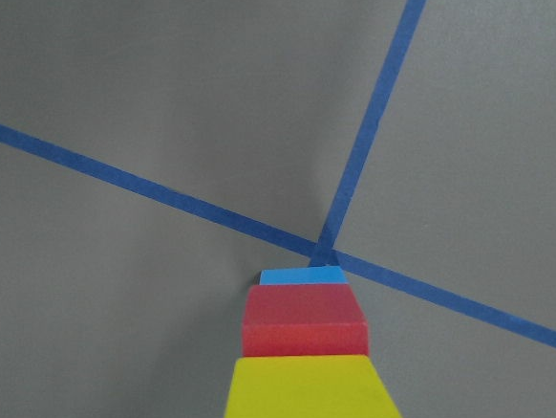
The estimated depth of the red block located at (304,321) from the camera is 0.174 m.
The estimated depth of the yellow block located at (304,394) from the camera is 0.141 m.
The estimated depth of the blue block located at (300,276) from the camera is 0.248 m.
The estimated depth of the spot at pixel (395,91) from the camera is 0.253 m.
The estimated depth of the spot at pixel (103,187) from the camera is 0.265 m.
